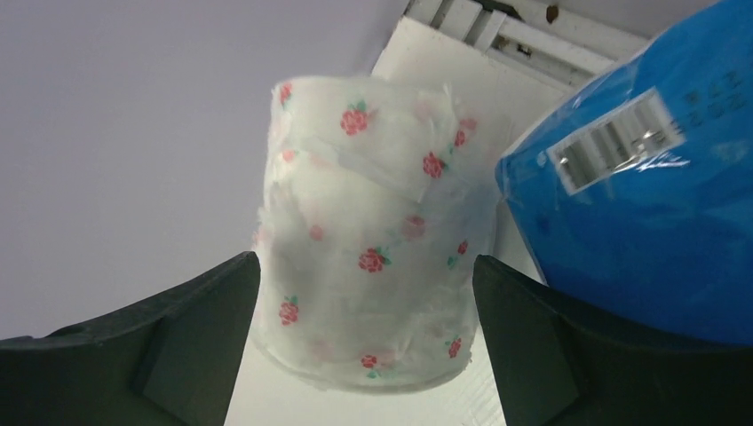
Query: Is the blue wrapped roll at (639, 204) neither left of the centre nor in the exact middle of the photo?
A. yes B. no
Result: A
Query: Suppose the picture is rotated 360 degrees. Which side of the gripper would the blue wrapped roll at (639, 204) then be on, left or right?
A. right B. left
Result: A
